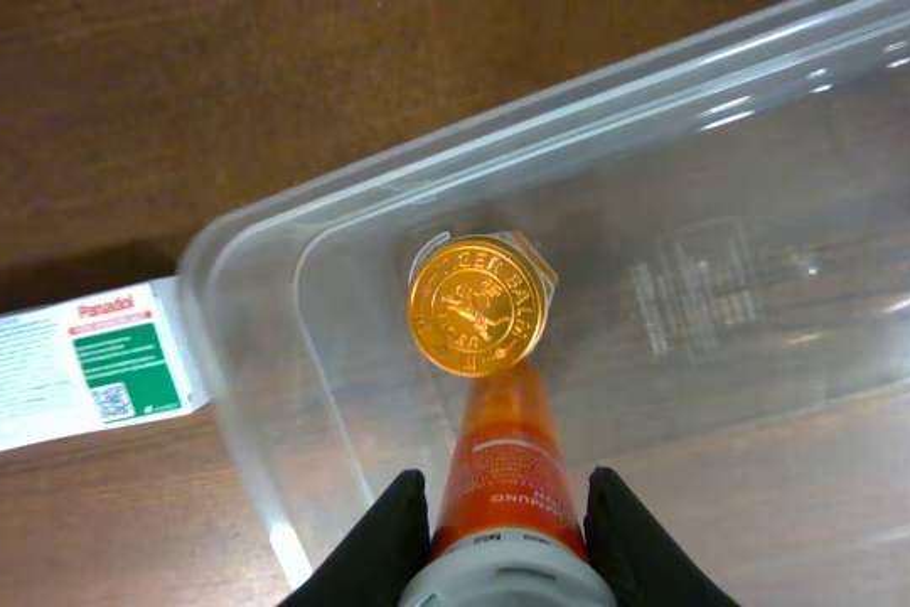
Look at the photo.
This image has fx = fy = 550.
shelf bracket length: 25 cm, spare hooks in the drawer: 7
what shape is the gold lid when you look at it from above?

round, like a circle

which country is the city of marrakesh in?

marrakesh is in morocco.

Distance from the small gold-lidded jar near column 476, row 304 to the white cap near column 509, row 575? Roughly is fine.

Roughly 10 cm.

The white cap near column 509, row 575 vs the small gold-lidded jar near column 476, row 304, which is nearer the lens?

The white cap is nearer.

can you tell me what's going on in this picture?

a gripper with black fingers is holding an orange tube with a pale cap over a clear plastic container, with a small gold-lidded jar inside it and a medicine box beside it on a wooden surface.

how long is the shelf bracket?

25 cm

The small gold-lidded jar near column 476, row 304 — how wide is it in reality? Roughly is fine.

Probably around 4 cm.

